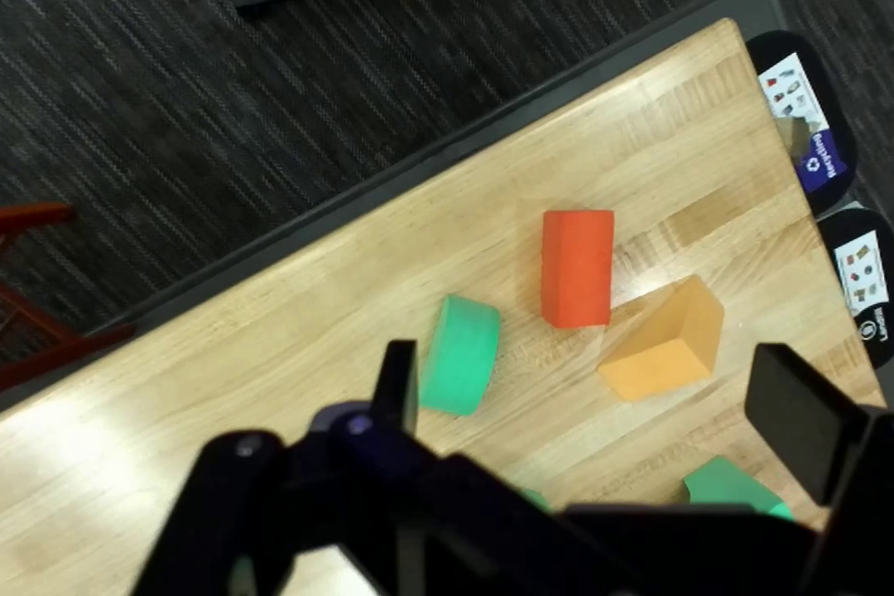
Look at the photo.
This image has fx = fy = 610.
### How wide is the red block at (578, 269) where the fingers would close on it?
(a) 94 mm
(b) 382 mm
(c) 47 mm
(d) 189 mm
c

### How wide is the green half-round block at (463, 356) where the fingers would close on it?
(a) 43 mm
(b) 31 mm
a

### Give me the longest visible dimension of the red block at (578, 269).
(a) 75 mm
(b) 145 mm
a

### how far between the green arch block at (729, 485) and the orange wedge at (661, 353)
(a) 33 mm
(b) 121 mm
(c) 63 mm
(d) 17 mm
b

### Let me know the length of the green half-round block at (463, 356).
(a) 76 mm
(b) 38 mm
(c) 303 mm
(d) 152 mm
a

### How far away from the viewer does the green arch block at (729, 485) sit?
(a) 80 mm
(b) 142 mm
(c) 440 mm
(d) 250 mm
c

